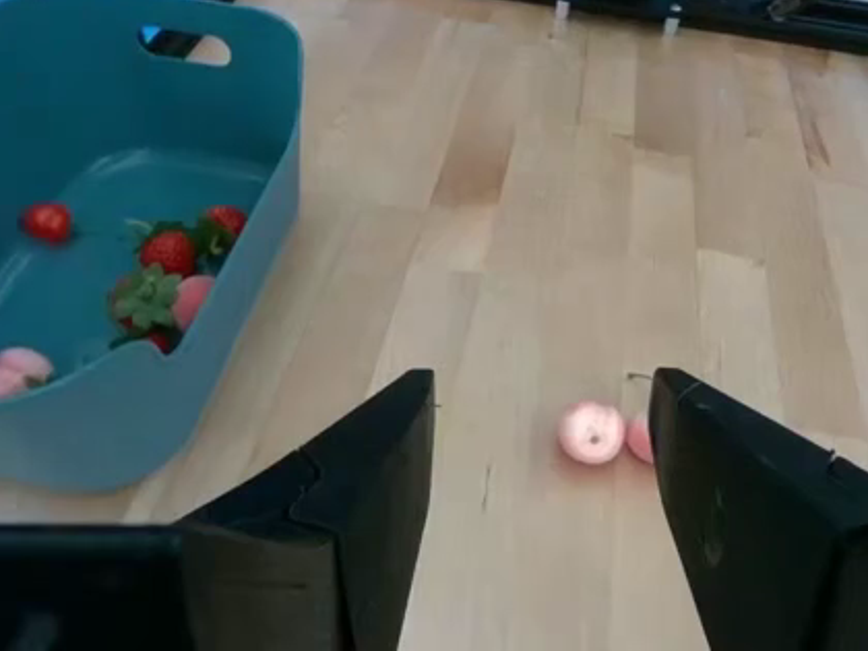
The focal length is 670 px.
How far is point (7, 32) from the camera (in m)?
0.387
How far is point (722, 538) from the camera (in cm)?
7.9
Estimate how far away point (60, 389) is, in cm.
23.4
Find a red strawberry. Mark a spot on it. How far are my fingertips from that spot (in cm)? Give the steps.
Where the fingertips would meet: pixel (547, 402), depth ≈ 11.0 cm
Red strawberry: pixel (170, 249), depth ≈ 38.7 cm
Forward = object depth − fingertip depth = 38.7 − 11.0 = 27.7 cm
Right of the fingertips ≈ -19.3 cm
Down from the fingertips ≈ -4.0 cm
Distance = √(forward² + right² + down²) = √(27.7² + (-19.3)² + (-4.0)²) = 34.0 cm
